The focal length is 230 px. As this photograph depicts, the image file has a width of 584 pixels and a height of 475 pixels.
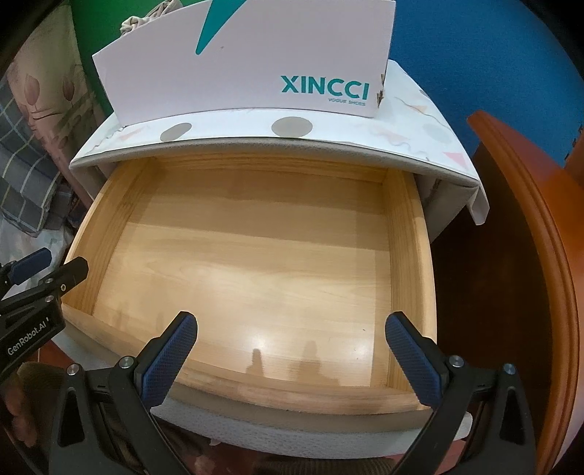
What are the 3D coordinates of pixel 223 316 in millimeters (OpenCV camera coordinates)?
(-56, 61, 172)

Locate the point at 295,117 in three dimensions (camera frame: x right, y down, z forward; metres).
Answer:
(0.003, -0.097, 0.153)

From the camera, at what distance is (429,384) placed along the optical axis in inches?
2.20

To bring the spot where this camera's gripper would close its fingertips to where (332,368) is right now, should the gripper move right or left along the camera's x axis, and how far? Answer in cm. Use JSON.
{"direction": "right", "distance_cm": 3.1}

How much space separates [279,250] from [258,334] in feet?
0.246

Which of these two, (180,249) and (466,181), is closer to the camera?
(466,181)

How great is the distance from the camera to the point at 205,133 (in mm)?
146

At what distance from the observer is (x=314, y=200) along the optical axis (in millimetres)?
219

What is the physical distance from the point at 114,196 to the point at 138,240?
5.8cm

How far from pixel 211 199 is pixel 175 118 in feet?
0.314

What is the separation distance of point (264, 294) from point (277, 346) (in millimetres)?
44

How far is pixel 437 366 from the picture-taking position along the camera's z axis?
57 millimetres

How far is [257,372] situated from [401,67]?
1.973ft

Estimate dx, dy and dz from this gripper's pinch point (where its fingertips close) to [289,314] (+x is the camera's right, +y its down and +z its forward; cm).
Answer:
(-0.3, 2.0, 4.4)

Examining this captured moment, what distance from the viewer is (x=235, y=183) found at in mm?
233

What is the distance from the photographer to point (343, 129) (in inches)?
5.75

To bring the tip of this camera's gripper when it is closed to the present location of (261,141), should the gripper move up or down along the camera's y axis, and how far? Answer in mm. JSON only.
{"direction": "up", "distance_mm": 106}

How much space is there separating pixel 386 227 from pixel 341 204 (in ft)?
0.169

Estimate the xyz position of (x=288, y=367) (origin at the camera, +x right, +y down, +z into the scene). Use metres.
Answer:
(-0.002, 0.096, 0.155)

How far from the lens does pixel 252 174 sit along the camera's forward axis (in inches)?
9.34

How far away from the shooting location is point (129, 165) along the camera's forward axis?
187 millimetres

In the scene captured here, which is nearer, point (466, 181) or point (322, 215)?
point (466, 181)

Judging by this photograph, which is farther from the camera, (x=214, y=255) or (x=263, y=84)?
(x=214, y=255)

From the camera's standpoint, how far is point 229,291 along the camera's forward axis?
0.182 meters

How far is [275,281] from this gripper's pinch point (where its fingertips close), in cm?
5.8
